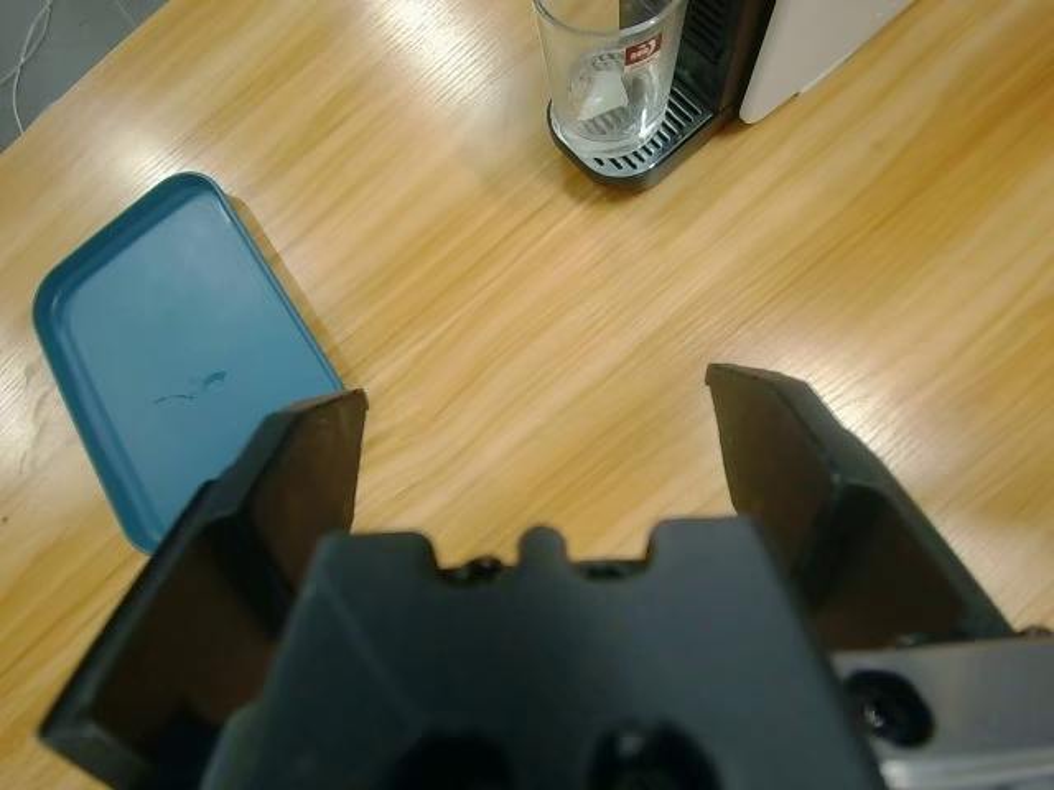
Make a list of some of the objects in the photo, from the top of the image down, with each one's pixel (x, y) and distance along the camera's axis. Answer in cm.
- white cable: [37, 32]; 148.2 cm
- black coffee machine: [718, 50]; 24.7 cm
- clear glass cup: [610, 65]; 22.2 cm
- blue tray: [167, 338]; 34.1 cm

